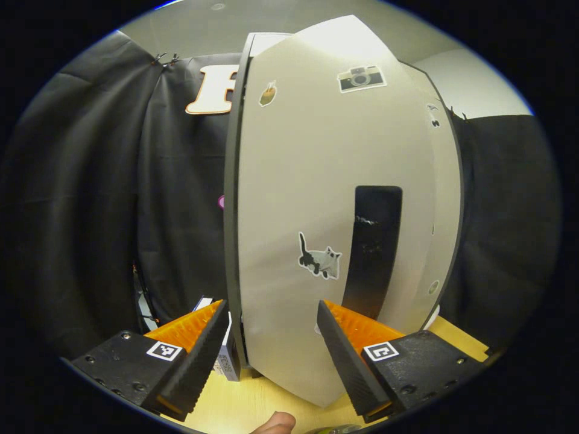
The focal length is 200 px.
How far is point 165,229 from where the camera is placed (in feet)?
1.91

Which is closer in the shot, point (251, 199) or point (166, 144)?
point (251, 199)

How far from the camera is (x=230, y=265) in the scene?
287mm

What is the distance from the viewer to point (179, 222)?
0.60 m

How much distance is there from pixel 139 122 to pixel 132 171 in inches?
8.62

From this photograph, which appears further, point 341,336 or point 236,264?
point 236,264

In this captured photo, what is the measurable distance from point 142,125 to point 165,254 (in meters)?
0.56

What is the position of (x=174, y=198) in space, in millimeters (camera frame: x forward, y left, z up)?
(584, 399, 75)

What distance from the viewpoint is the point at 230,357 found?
326 millimetres

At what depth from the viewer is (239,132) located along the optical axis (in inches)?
10.57

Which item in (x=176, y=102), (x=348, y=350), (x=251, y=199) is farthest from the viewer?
(x=176, y=102)

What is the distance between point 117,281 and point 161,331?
0.58m

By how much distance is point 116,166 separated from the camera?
15.49 inches

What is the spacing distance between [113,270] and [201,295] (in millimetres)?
373

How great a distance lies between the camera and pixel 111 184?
15.10 inches

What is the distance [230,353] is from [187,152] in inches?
27.94

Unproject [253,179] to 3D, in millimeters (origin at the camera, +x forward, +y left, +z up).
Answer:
(253, 49, 58)

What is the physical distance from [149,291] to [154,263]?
0.14 metres

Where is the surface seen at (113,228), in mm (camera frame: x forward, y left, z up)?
(399, 530, -38)

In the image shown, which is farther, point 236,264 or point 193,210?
point 193,210

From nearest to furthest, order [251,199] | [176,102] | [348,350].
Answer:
[348,350], [251,199], [176,102]

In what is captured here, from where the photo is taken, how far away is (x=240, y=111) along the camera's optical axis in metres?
0.27

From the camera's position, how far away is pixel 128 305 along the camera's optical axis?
1.346ft
